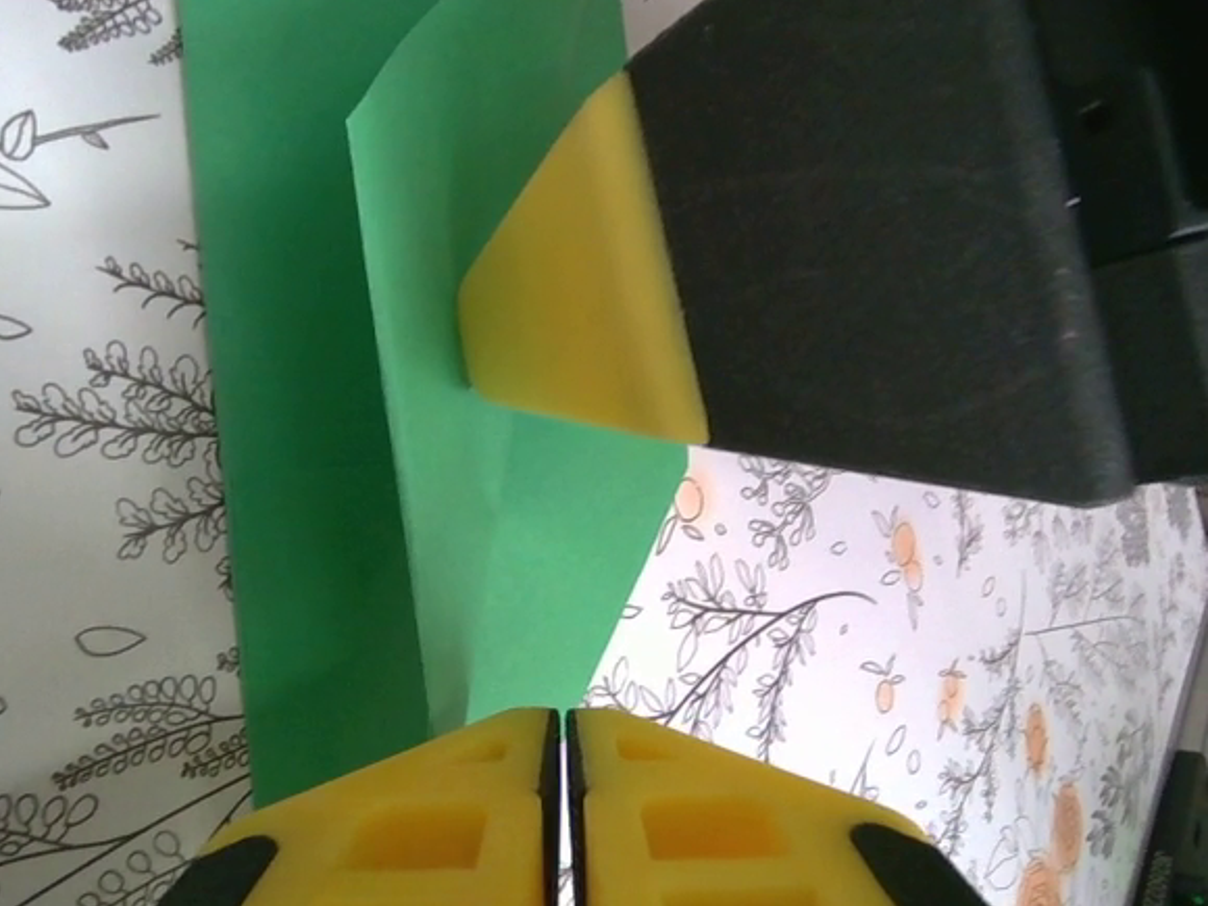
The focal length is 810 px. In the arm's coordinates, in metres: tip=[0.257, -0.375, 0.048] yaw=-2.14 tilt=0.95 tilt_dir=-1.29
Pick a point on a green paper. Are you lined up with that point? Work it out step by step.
Green paper: pixel (530, 515)
Spot straight below the gripper: (416, 719)
Gap right in the image ≈ 0.021 m
Gap up in the image ≈ 0.031 m
Image right, in the arm's axes = (cos(yaw), sin(yaw)) = (cos(-2.14), sin(-2.14)) = (-0.539, -0.842)
Image up, in the arm's axes = (-sin(yaw), cos(yaw)) = (0.842, -0.539)
Move = gap right · image right + gap up · image up = 0.021 · (-0.539, -0.842) + 0.031 · (0.842, -0.539) = (0.015, -0.034) m
Goal = tip + move = (0.257, -0.375) + (0.015, -0.034) = (0.272, -0.409) m
Distance to move = √(0.015² + (-0.034)²) = 0.037 m
Lined up (within 0.02 m)? 0.037 ≥ 0.02, so no
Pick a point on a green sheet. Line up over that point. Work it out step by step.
Green sheet: pixel (294, 26)
Spot straight below the gripper: (416, 719)
Gap right in the image ≈ -0.025 m
Gap up in the image ≈ 0.099 m
Image right, in the arm's axes = (cos(yaw), sin(yaw)) = (cos(-2.14), sin(-2.14)) = (-0.539, -0.842)
Image up, in the arm's axes = (-sin(yaw), cos(yaw)) = (0.842, -0.539)
Move = gap right · image right + gap up · image up = -0.025 · (-0.539, -0.842) + 0.099 · (0.842, -0.539) = (0.097, -0.032) m
Goal = tip + move = (0.257, -0.375) + (0.097, -0.032) = (0.354, -0.407) m
Distance to move = √(0.097² + (-0.032)²) = 0.102 m
Lined up to begin with (within 0.02 m)? 0.102 ≥ 0.02, so no
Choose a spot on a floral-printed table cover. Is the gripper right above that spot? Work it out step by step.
Floral-printed table cover: pixel (965, 661)
Spot straight below the gripper: (416, 719)
Gap right in the image ≈ 0.192 m
Gap up in the image ≈ -0.002 m
Image right, in the arm's axes = (cos(yaw), sin(yaw)) = (cos(-2.14), sin(-2.14)) = (-0.539, -0.842)
Image up, in the arm's axes = (-sin(yaw), cos(yaw)) = (0.842, -0.539)
Move = gap right · image right + gap up · image up = 0.192 · (-0.539, -0.842) + (-0.002) · (0.842, -0.539) = (-0.105, -0.161) m
Goal = tip + move = (0.257, -0.375) + (-0.105, -0.161) = (0.152, -0.536) m
Distance to move = √((-0.105)² + (-0.161)²) = 0.192 m
Lined up (within 0.02 m)? 0.192 ≥ 0.02, so no
